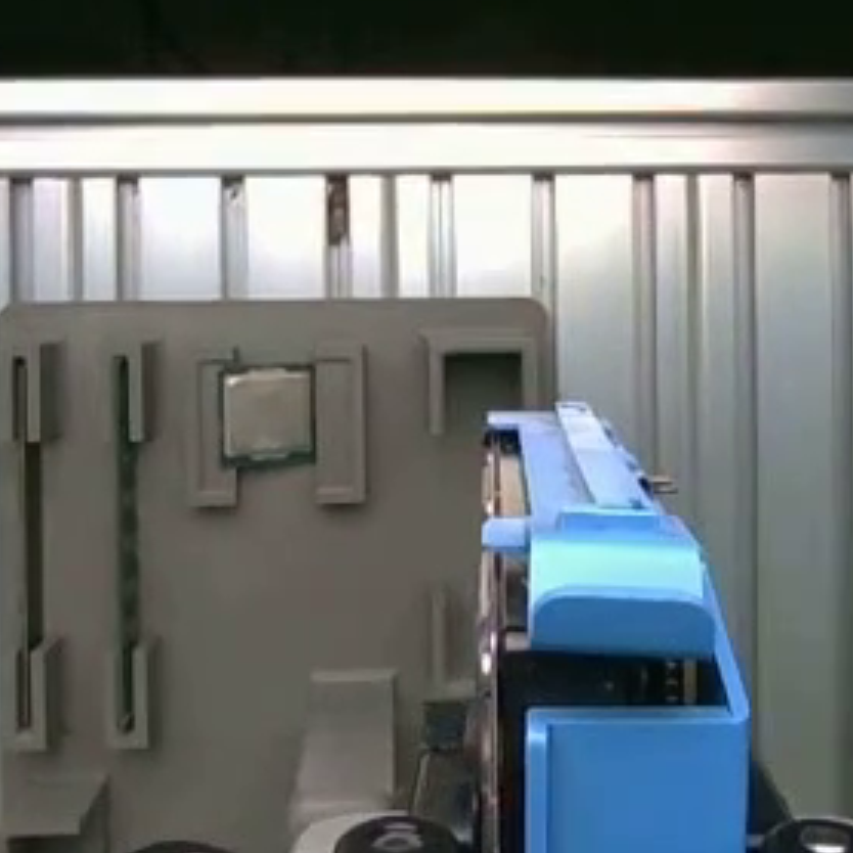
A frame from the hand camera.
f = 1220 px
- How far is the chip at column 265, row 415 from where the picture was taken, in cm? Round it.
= 45
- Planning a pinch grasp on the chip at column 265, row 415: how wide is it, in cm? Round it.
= 3
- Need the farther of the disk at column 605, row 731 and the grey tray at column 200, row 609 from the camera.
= grey tray
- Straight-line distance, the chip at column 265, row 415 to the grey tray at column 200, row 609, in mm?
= 78
